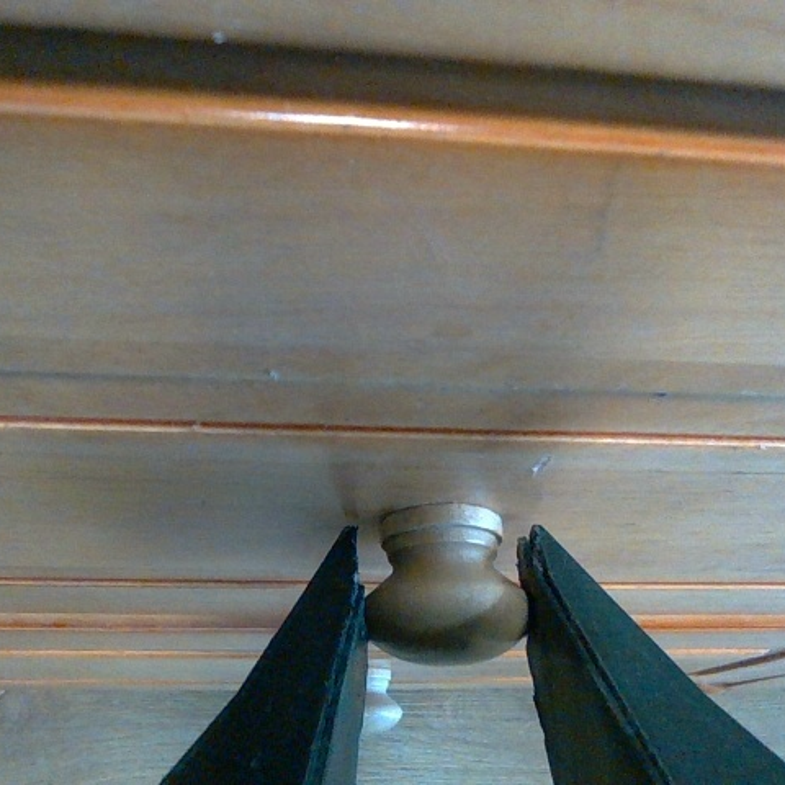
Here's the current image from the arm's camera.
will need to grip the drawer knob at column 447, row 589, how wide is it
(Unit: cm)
1.9cm
